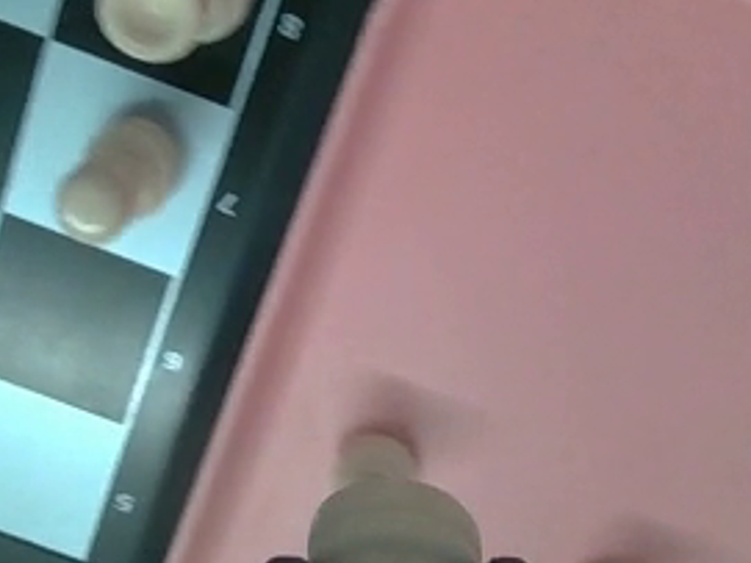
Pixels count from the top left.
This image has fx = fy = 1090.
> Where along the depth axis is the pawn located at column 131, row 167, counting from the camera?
166 millimeters
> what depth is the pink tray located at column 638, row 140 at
187 millimeters
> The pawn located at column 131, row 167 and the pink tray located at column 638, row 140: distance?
85 millimeters
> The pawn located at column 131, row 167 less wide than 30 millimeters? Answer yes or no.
Yes
